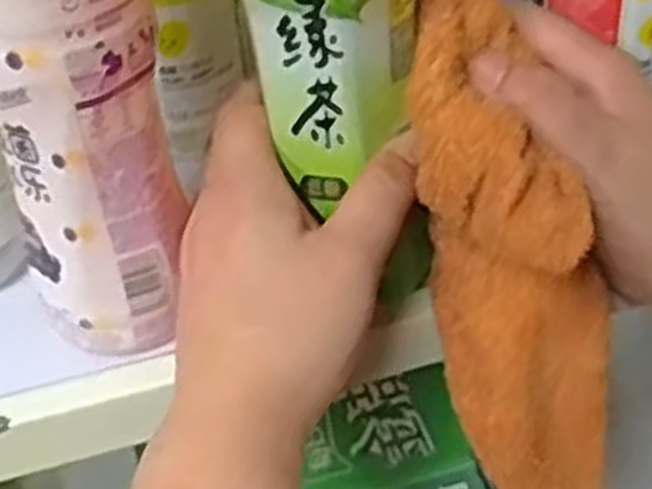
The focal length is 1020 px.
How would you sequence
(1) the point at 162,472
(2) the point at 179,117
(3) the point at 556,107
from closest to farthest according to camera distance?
(1) the point at 162,472 < (3) the point at 556,107 < (2) the point at 179,117

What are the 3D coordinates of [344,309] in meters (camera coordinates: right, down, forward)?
(0.006, 0.020, 0.324)

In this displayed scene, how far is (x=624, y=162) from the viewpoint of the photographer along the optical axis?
1.148ft

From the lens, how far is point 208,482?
0.291m

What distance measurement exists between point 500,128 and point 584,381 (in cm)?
11.1

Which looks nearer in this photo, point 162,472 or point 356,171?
point 162,472

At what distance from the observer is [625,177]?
1.149 ft

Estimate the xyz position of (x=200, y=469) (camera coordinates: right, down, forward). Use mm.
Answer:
(-36, 64, 294)

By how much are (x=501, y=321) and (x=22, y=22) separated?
0.630 feet

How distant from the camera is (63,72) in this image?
0.308 meters

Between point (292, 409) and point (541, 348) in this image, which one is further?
point (541, 348)

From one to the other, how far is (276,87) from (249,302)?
7.7cm

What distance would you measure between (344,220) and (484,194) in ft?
0.151

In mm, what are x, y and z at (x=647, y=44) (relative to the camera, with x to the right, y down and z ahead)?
(132, -83, 419)

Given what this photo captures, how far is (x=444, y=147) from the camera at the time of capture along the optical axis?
329 millimetres

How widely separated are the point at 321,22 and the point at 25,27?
90 millimetres

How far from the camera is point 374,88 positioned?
34.1cm

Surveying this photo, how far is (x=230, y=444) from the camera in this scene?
0.296 m

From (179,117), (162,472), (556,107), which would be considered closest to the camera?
(162,472)

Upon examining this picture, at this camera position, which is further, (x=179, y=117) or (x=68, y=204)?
(x=179, y=117)

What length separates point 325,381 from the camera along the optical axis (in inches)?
12.55

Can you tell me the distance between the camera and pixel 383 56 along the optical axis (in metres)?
0.334

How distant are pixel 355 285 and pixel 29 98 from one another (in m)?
0.117
